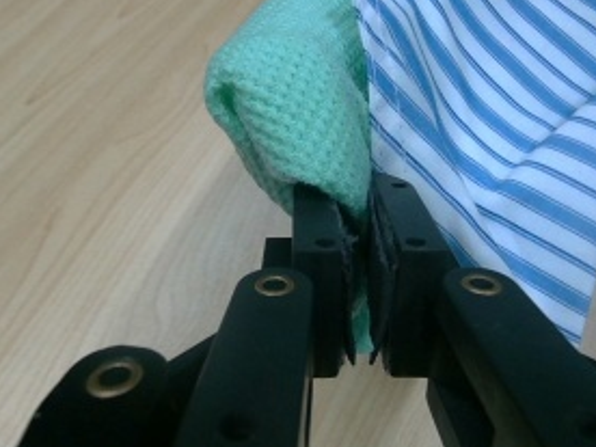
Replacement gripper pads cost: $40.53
Q1. Quick one: depth of point 171,324? Report lengths in cm. Use a full sentence.
A1. From where the picture was taken, point 171,324 is about 20.1 cm away.

Q2. Out of the blue-and-white striped cloth at 525,100 and point 70,80, which one is the farther away? Use a full sentence.
A2. Ranking the blue-and-white striped cloth at 525,100 and point 70,80 by depth, the farther comes out as point 70,80.

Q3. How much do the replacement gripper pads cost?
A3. $40.53

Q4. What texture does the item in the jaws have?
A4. It has a bumpy, waffle-like texture.

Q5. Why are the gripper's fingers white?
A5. The gripper's fingers are actually black, not white.

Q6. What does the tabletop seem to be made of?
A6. Wood or wood-look laminate

